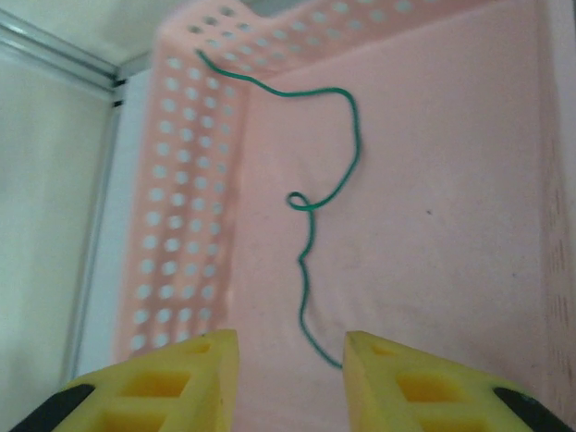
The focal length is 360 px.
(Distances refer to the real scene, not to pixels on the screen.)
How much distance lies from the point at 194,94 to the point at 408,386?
0.739 feet

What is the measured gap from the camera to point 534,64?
166 mm

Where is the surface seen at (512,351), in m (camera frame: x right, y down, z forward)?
(0.096, 0.058, 0.154)

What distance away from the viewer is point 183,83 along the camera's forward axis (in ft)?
0.783

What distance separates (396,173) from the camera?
200 millimetres

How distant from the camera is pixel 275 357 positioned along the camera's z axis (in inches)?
9.04

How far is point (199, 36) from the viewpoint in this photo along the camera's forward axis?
0.234 metres

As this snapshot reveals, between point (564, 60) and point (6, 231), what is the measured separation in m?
0.528

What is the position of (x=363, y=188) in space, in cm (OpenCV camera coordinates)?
(4.4, -1.6, 21.1)

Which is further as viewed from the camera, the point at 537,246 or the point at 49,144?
the point at 49,144

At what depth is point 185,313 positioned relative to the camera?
237 millimetres

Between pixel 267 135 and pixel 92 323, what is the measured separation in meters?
0.290

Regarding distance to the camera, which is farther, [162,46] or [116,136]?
[116,136]

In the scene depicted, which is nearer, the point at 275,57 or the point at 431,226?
the point at 431,226

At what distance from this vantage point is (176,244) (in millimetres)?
237

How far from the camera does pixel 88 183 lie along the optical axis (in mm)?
497

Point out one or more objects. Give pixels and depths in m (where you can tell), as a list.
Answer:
- green cable [311, 218]
- pink basket [187, 180]: 0.239 m

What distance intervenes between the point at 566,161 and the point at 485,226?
0.081 m
